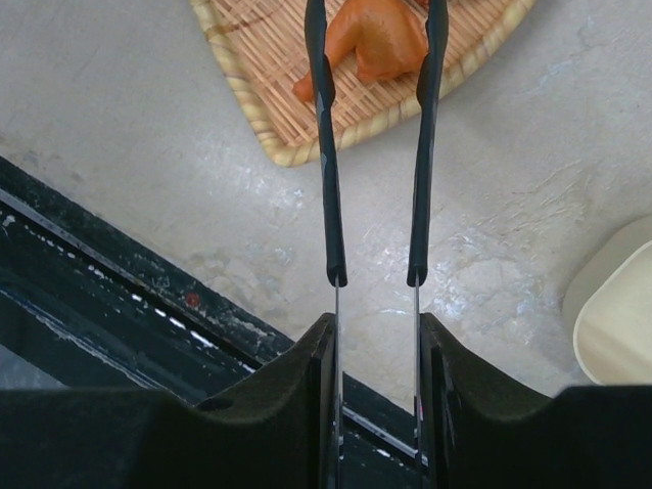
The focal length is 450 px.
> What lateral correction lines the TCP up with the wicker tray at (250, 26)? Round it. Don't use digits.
left by three inches
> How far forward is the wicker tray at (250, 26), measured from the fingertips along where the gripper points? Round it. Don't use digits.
seven inches
